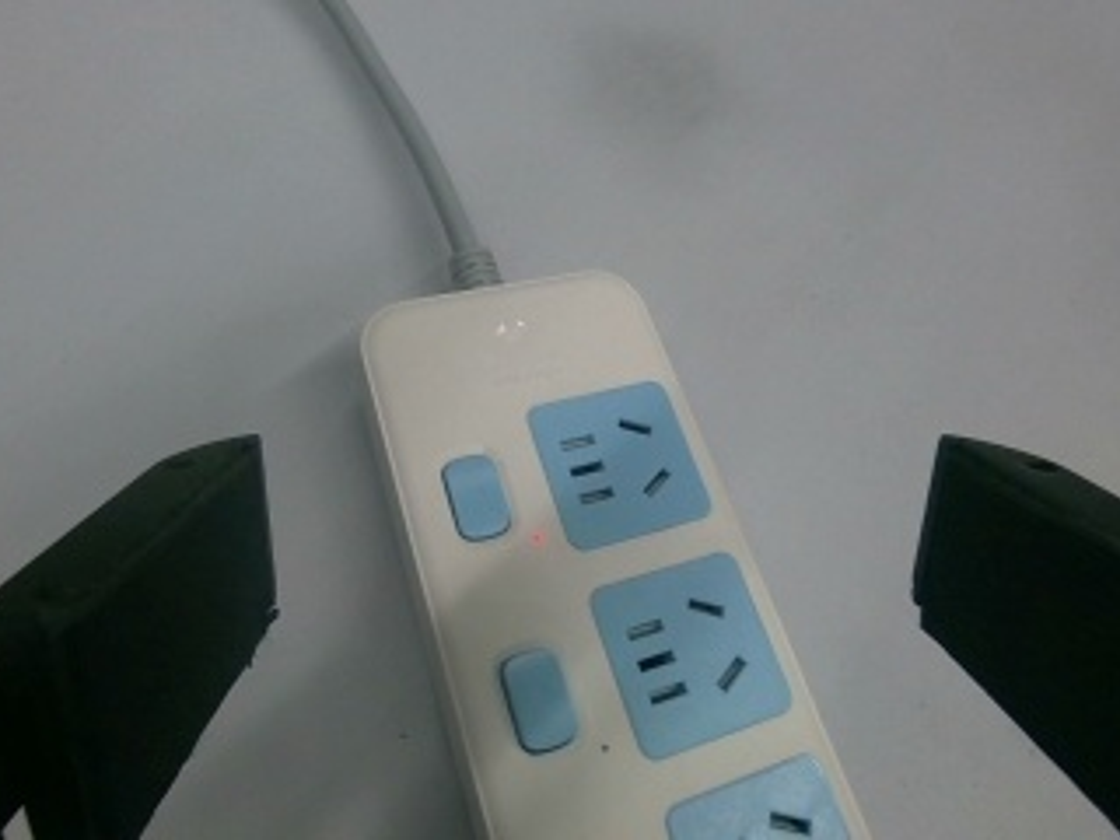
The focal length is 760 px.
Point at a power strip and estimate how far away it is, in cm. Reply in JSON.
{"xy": [635, 729], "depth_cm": 14.4}
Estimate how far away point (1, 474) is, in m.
0.171
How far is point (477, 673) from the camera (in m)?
0.143
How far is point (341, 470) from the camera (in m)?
0.185
